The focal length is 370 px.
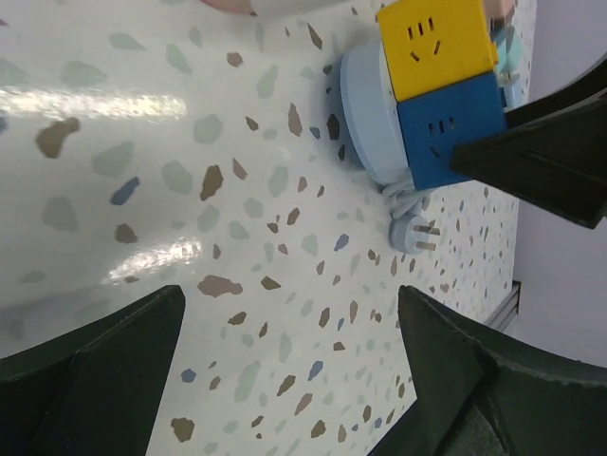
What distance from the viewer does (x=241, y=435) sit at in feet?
0.794

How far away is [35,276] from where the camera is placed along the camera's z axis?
146 mm

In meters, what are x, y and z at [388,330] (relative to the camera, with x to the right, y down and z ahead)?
(0.080, 0.100, 0.375)

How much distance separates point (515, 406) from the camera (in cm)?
6.6

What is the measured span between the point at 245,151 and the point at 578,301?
0.769 m

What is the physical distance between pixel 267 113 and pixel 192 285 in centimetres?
11.0

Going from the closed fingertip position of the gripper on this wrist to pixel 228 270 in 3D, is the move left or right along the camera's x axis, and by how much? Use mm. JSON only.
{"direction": "left", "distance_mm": 40}

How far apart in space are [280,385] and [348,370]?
8.7 cm

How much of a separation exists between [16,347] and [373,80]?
8.90 inches

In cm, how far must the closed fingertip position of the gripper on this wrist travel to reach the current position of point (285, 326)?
12.0

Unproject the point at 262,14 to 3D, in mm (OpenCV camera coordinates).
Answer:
(-27, -124, 211)

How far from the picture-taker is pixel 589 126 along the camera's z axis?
0.597 ft

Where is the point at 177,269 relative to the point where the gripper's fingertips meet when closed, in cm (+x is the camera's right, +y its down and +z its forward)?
(-6.1, -0.4, 4.4)

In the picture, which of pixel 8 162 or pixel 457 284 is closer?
pixel 8 162

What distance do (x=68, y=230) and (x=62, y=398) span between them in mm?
100

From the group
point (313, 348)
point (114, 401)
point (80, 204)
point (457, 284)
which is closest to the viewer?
point (114, 401)

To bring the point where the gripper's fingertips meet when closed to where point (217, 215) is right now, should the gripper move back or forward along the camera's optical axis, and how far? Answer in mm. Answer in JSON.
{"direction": "forward", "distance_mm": 58}

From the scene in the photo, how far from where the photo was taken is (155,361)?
119mm

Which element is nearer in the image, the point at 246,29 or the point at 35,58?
the point at 35,58

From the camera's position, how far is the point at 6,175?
0.445ft

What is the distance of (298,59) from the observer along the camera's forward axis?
0.236 meters

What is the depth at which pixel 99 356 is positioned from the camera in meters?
0.087

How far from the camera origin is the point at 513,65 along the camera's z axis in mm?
491

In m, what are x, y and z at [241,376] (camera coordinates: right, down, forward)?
(-0.044, 0.093, 0.235)

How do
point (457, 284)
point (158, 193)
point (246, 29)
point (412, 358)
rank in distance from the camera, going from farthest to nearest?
point (457, 284) > point (246, 29) > point (158, 193) > point (412, 358)

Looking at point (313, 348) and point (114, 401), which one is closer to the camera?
point (114, 401)

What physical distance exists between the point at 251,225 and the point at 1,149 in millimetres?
123
